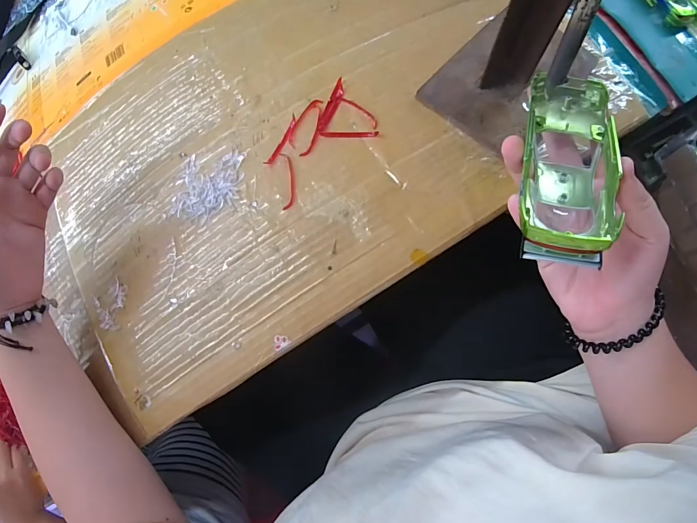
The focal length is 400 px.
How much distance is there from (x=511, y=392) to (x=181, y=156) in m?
0.381

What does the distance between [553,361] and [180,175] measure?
1.358ft

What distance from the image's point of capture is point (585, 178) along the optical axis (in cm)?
20.3

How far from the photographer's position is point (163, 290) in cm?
29.7

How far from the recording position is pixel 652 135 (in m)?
0.383

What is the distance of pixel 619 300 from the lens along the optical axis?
20.5 cm

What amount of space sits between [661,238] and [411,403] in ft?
0.932

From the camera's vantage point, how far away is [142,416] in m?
0.289

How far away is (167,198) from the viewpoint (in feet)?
1.005

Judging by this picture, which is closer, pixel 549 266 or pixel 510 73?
pixel 549 266

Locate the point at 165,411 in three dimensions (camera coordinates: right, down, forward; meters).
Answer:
(-0.154, 0.117, 0.288)

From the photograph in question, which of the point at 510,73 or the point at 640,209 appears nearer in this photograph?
the point at 640,209

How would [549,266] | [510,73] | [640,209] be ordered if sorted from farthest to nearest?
[510,73], [549,266], [640,209]

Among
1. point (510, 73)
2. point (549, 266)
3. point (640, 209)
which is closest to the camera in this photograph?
point (640, 209)

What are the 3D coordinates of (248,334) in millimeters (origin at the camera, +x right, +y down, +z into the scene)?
(-74, 52, 286)

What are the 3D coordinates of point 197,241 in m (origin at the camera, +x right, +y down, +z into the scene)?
(-0.118, -0.015, 0.297)

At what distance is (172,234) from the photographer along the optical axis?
0.989 ft

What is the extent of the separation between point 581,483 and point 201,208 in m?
0.328

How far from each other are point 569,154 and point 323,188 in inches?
6.98

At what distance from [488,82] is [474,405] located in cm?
29.5

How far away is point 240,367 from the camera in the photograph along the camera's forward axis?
0.285 m

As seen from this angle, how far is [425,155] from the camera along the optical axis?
29.1 centimetres
